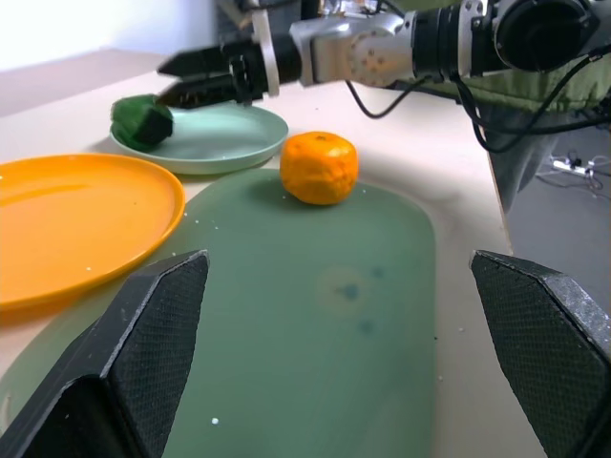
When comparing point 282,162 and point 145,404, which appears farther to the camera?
point 282,162

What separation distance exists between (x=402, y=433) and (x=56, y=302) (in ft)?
0.685

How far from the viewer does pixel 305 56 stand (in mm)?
355

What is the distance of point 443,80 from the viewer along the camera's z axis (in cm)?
34.6

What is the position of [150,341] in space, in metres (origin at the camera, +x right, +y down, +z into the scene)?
(-0.028, 0.020, 0.067)

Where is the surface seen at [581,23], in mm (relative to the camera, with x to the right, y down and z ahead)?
(201, -151, 271)

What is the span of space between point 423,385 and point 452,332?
4.7 cm

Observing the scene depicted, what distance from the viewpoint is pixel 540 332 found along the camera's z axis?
7.2 cm

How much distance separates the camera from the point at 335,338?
0.222 m

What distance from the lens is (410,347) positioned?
0.722 feet

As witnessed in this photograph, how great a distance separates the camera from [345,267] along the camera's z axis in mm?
277

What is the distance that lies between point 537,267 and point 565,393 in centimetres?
2.6

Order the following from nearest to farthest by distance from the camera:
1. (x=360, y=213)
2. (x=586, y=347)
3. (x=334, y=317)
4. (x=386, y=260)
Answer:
(x=586, y=347) < (x=334, y=317) < (x=386, y=260) < (x=360, y=213)

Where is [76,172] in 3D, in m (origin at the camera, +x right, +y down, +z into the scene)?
(-0.210, -0.053, 0.342)

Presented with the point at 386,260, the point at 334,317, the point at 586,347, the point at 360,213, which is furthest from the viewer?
the point at 360,213

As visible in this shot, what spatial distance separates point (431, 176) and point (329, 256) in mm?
201

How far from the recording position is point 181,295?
82 millimetres

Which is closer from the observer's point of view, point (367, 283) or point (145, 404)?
point (145, 404)

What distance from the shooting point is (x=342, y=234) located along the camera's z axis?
1.020ft

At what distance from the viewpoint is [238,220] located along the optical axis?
1.033ft

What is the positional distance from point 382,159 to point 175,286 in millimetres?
398

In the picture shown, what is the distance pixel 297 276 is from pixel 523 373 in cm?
19.3

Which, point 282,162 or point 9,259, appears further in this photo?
point 282,162
